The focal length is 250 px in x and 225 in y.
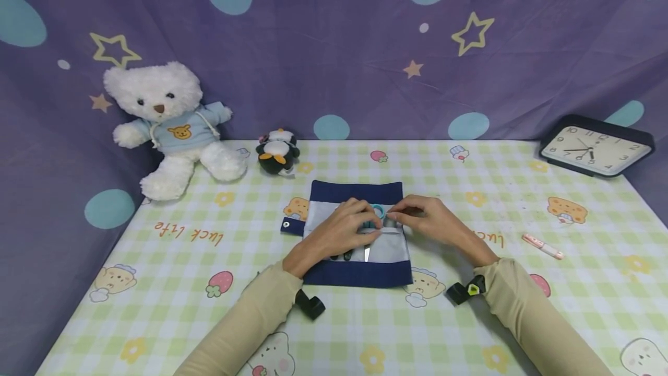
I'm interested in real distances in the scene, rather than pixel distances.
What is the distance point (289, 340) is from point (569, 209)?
56.3 centimetres

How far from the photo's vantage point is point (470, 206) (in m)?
0.485

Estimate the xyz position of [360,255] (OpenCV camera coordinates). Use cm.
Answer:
(3.4, 13.0, 43.1)

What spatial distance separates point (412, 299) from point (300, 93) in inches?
18.56

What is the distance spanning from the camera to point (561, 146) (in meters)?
0.522

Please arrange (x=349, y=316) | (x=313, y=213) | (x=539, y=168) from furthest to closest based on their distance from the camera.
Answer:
(x=539, y=168) > (x=313, y=213) > (x=349, y=316)

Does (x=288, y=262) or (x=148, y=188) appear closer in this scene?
(x=288, y=262)

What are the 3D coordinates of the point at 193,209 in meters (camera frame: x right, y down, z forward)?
(-0.296, 0.049, 0.501)

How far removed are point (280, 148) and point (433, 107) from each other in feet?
1.107

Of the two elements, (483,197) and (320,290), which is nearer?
(320,290)

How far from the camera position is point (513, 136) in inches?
22.63

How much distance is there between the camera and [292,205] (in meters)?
0.498

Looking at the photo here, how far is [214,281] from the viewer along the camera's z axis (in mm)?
412

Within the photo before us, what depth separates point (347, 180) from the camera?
0.532 meters

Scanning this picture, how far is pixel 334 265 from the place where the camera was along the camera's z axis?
0.413 m

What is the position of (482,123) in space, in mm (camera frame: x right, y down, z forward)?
(316, -161, 556)

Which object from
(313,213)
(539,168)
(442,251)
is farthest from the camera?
(539,168)

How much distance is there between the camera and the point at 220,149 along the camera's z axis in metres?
0.527

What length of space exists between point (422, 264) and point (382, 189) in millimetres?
169

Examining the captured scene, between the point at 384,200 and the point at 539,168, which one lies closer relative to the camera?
the point at 384,200

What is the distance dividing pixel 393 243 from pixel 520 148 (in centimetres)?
40.6

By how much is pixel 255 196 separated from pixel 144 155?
26.4 cm

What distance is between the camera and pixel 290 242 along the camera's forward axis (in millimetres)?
450
